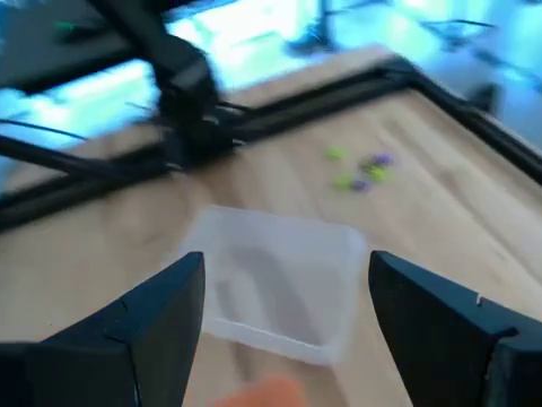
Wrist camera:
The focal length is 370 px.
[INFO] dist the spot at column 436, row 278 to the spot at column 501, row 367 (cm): 3.1
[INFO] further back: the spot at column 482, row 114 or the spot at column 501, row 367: spot at column 482, row 114
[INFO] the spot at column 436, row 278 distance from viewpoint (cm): 8.7
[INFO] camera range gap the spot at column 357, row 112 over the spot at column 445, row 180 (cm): 12.8
